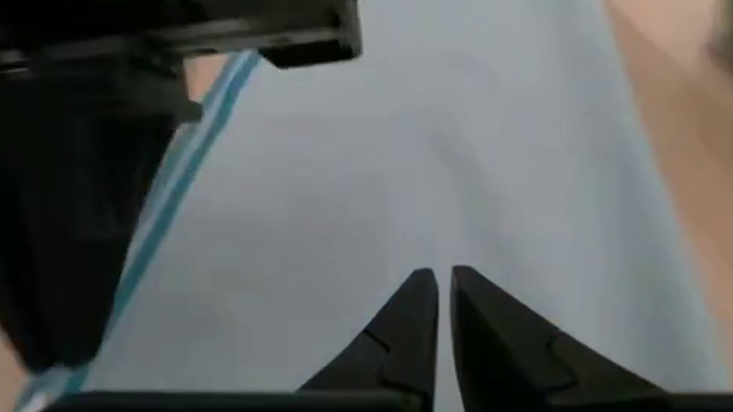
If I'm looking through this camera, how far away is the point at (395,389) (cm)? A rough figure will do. Around 6 cm
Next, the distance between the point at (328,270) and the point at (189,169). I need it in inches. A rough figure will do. Around 4 in
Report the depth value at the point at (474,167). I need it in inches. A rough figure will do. Around 8 in
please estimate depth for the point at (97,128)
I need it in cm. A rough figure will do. Around 13 cm
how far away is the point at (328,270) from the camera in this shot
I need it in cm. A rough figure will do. Around 18 cm
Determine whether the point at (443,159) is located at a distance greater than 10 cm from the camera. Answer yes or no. Yes
